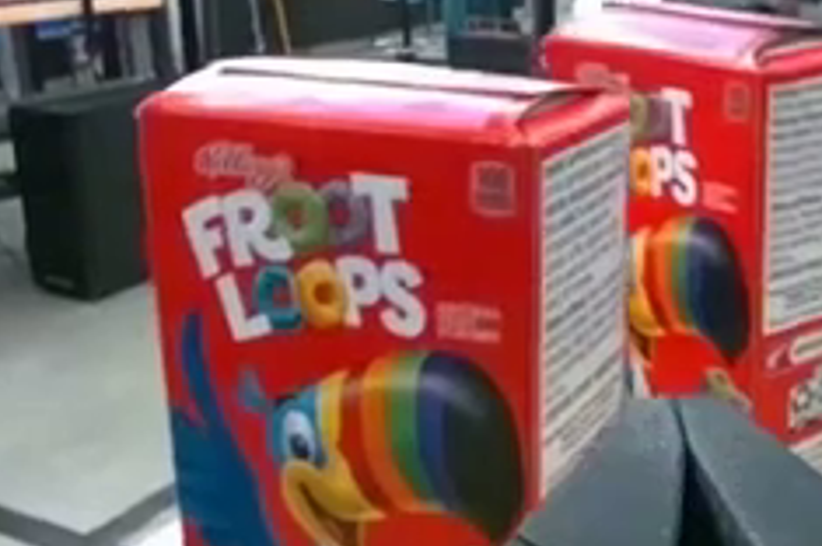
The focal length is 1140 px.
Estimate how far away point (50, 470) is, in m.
2.252
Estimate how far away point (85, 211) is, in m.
3.067
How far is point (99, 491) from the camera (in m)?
2.177
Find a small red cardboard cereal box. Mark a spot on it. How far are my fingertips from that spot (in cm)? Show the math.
Where the fingertips would meet: pixel (687, 455), depth: about 11.0 cm
Small red cardboard cereal box: pixel (383, 197), depth: about 17.9 cm
Ahead = object depth - fingertip depth = 17.9 - 11.0 = 6.9 cm
Right of the fingertips: about -4.2 cm
Down from the fingertips: about -2.8 cm
Distance = sqrt(ahead^2 + right^2 + down^2) = sqrt(6.9^2 + (-4.2)^2 + (-2.8)^2) = 8.5 cm
